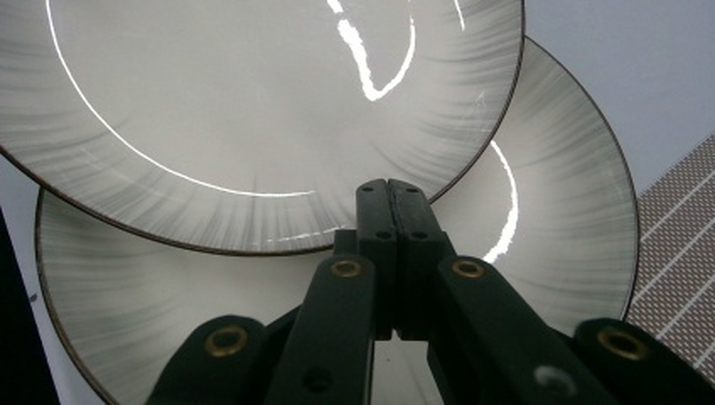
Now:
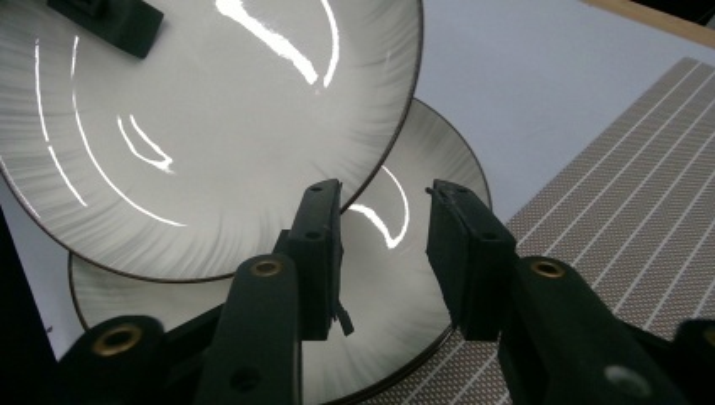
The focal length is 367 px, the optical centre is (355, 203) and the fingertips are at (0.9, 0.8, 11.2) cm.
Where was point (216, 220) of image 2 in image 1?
[248, 183]
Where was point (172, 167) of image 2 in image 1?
[186, 111]
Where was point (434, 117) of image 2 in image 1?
[549, 65]
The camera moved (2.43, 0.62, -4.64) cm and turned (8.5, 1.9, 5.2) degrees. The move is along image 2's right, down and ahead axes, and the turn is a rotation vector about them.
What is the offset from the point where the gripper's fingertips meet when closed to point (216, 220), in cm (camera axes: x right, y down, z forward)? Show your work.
Match in image 1: (248, 183)
Lens distortion: small
Without the rotation = (248, 183) rotated by (-8.5, -1.9, -5.2) degrees = (235, 248)
Parallax in y = 248 - 220 = 28 px
Pixels from centre = 248 - 203 = 45 px
Depth = (focal length * move down - pixels from centre * move ahead) / parallax = (367 * 0.62 - 45 * (-4.64)) / 28 = (227.54 - (-208.8)) / 28 = 436.34 / 28 = 15.6 cm
Right of the camera = (x - centre x) * depth / focal length = (216 - 355) * 15.6 / 367 = -5.9 cm
Down from the camera = (y - centre y) * depth / focal length = (220 - 203) * 15.6 / 367 = 0.7 cm
Offset = (right, down, depth) - fingertips = (-5.9, 0.7, 15.6) - (0.9, 0.8, 11.2) = (-6.8, -0.1, 4.4) cm
If I closed now, would that point be between the fingertips? no
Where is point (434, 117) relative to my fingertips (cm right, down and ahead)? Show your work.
Match in image 1: (549, 65)
Lens distortion: small
Without the rotation = (549, 65) rotated by (-8.5, -1.9, -5.2) degrees = (515, 111)
Parallax in x = 515 - 434 = 81 px
Pixels from centre = 515 - 355 = 160 px
Depth = (focal length * move right - pixels from centre * move ahead) / parallax = (367 * 2.43 - 160 * (-4.64)) / 81 = (891.81 - (-742.4)) / 81 = 1634.21 / 81 = 20.2 cm
Right of the camera = (x - centre x) * depth / focal length = (434 - 355) * 20.2 / 367 = 4.3 cm
Down from the camera = (y - centre y) * depth / focal length = (117 - 203) * 20.2 / 367 = -4.7 cm
Offset = (right, down, depth) - fingertips = (4.3, -4.7, 20.2) - (0.9, 0.8, 11.2) = (3.4, -5.5, 9.0) cm
If I closed now, would that point be between the fingertips? no
